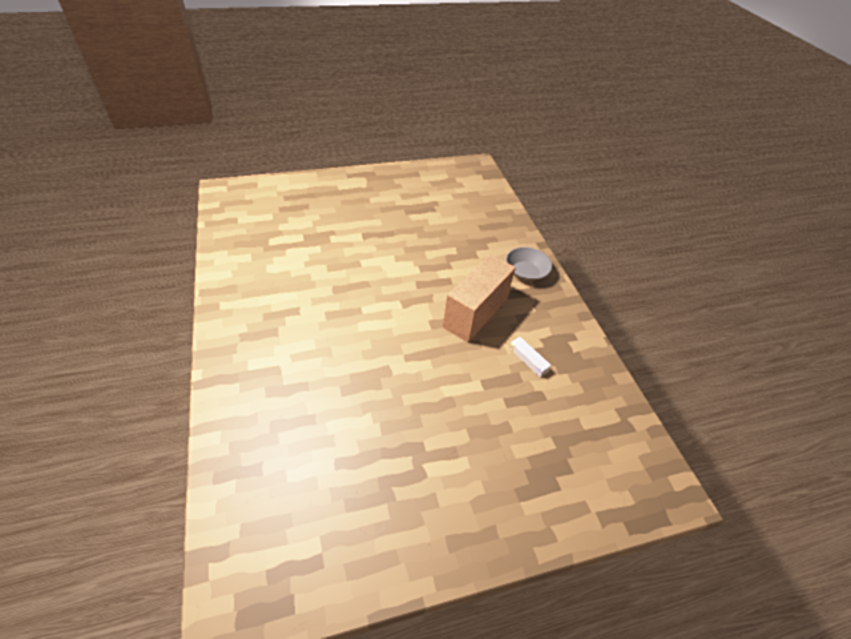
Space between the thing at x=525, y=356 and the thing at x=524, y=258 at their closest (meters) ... 0.138
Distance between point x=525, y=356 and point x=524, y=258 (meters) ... 0.251
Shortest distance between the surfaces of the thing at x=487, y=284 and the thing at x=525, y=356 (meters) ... 0.062
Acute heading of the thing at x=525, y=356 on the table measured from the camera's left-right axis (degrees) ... 53
